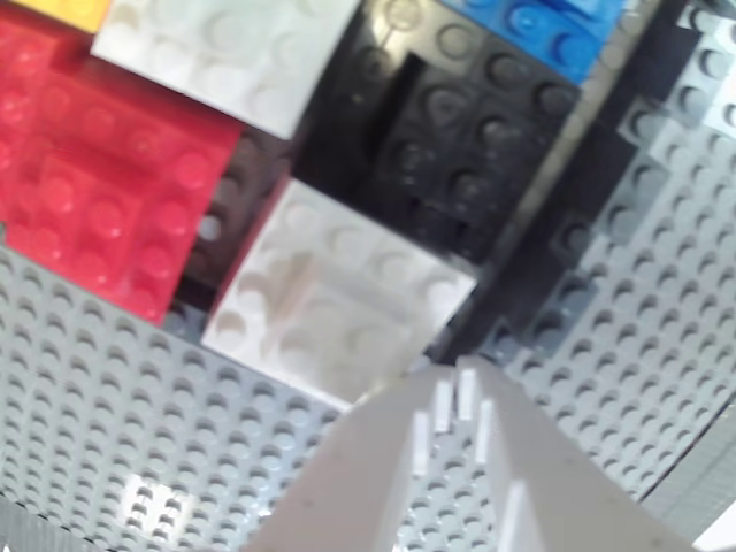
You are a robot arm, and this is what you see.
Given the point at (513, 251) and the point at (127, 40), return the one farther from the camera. the point at (513, 251)
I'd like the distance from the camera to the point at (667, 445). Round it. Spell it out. fourteen centimetres
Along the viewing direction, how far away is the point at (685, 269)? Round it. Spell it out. twelve centimetres
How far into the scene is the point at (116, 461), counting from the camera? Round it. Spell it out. twelve centimetres
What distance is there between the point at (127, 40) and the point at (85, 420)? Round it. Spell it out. ten centimetres
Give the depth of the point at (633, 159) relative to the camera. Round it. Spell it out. nine centimetres
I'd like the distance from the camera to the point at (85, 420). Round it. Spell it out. eleven centimetres
